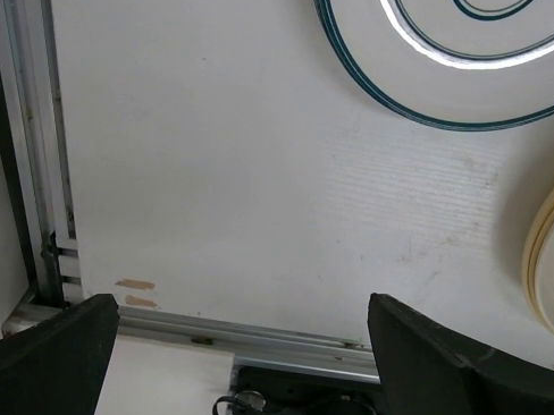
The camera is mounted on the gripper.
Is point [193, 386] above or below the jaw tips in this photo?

below

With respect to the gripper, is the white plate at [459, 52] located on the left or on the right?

right

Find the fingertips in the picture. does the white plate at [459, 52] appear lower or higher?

higher

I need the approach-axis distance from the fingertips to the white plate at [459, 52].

15.4 cm

